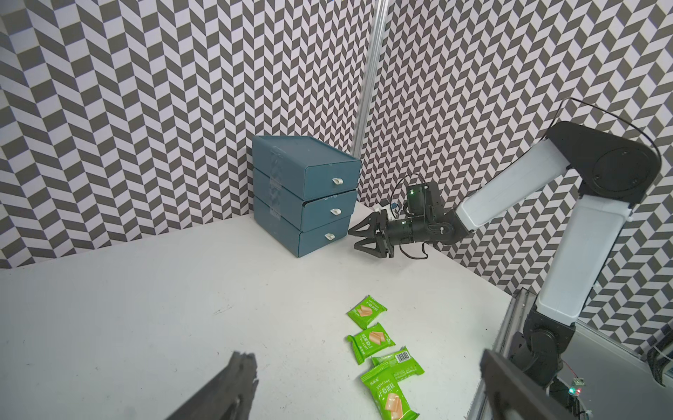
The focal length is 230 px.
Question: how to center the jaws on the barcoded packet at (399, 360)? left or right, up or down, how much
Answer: right 78 mm, then down 305 mm

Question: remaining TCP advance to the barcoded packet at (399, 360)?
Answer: 211 mm

